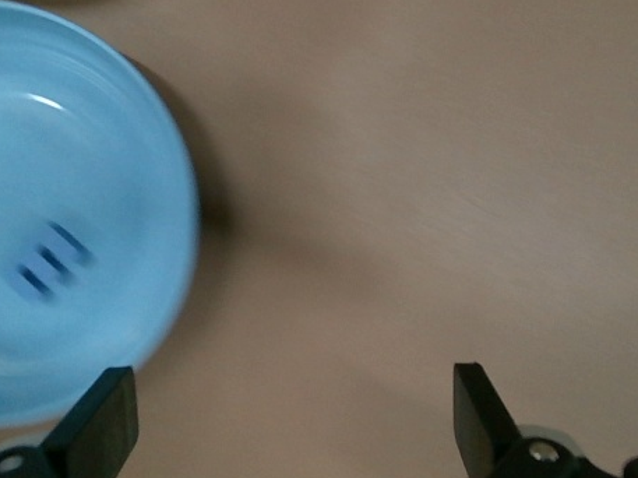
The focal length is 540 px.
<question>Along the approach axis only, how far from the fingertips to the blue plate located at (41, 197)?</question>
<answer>approximately 0.112 m</answer>
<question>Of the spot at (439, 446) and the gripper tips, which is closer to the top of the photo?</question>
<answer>the gripper tips</answer>
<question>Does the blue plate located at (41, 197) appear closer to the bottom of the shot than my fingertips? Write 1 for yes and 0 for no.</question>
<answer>0</answer>
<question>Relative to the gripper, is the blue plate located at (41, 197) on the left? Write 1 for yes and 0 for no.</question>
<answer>1</answer>
